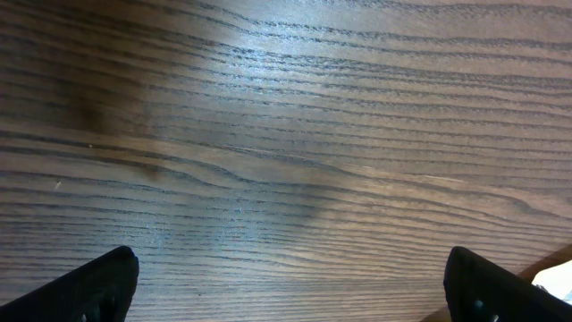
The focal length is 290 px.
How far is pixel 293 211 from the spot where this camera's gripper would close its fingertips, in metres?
0.051

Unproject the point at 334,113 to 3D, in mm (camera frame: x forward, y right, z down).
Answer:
(131, 22, -22)

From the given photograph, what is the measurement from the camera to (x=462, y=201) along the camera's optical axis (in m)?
0.178

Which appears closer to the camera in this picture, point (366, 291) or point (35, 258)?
point (35, 258)

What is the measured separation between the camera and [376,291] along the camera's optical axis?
188 millimetres

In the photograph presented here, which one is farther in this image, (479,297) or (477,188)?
(477,188)

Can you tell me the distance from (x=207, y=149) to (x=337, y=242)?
8.9 cm

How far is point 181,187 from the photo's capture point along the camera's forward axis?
0.408ft

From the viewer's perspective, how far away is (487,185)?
0.178 metres

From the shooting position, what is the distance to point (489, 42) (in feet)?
0.456

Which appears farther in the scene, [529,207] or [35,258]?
[529,207]

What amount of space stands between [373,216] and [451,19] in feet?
0.338

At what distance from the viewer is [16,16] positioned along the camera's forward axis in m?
0.089

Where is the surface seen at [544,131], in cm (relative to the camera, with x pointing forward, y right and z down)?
(17.3, 15.6, -1.8)

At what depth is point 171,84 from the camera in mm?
108

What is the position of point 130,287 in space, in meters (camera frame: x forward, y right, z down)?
(0.091, -0.049, 0.040)

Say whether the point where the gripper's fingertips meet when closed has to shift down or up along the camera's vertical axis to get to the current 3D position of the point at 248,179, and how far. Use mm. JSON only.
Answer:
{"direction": "up", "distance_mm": 26}

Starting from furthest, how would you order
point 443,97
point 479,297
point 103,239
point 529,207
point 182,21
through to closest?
point 529,207
point 443,97
point 103,239
point 182,21
point 479,297

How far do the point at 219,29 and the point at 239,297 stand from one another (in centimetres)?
13.3

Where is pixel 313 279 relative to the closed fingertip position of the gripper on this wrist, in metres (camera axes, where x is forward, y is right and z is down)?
(0.072, 0.016, 0.034)

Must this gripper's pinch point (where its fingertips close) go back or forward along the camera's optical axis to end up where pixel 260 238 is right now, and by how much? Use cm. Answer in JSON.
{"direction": "forward", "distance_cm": 5.1}

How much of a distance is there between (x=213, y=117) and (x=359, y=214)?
0.306 feet

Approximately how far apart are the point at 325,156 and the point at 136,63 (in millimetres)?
87

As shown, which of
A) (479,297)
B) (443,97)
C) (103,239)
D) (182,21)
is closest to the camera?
(479,297)

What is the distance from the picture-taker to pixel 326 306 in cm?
18.0

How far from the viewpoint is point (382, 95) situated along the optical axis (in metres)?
0.134

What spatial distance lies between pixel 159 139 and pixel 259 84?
45 mm
